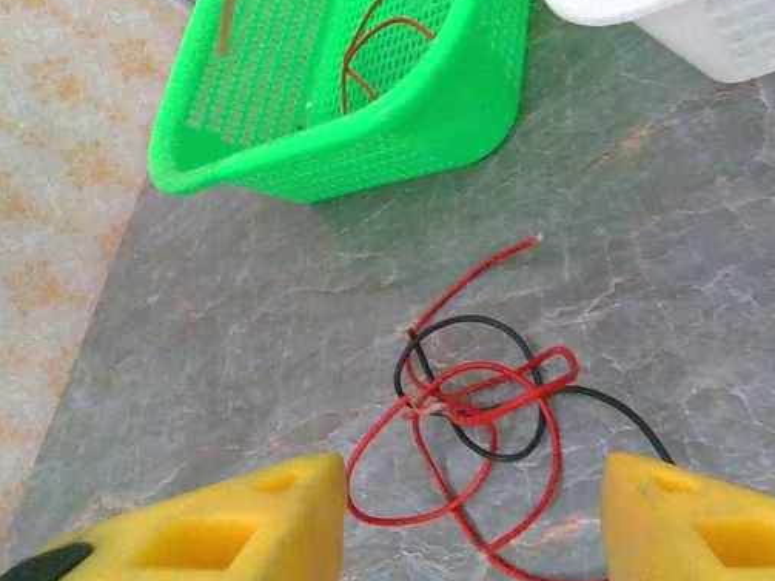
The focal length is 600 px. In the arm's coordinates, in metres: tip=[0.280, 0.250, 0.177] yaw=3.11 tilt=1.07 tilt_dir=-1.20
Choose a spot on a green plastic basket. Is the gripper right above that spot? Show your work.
Green plastic basket: pixel (253, 117)
Going straight down, the gripper lands at: (746, 529)
Error right in the image: about -0.274 m
Error up in the image: about 0.282 m
Image right, in the arm's axes = (cos(yaw), sin(yaw)) = (cos(3.11), sin(3.11)) = (-1.000, 0.032)
Image up, in the arm's axes = (-sin(yaw), cos(yaw)) = (-0.032, -1.000)
Move = error right * image right + error up * image up = -0.274 * (-1.000, 0.032) + 0.282 * (-0.032, -1.000) = (0.265, -0.291) m
Goal = tip + move = (0.280, 0.250) + (0.265, -0.291) = (0.545, -0.041) m
Distance to move = sqrt(0.265^2 + (-0.291)^2) = 0.394 m
Lined up (within 0.02 m)? 0.394 >= 0.02, so no
